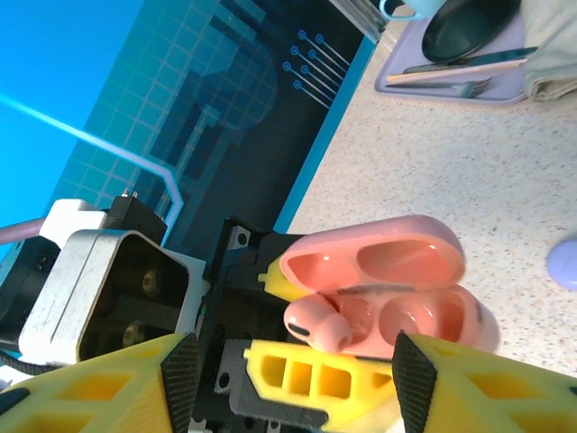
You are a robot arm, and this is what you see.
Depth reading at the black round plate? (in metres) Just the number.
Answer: 0.543
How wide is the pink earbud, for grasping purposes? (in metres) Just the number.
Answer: 0.014
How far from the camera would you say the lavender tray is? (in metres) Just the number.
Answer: 0.449
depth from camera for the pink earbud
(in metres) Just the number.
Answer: 0.110
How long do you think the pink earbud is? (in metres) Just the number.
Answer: 0.021
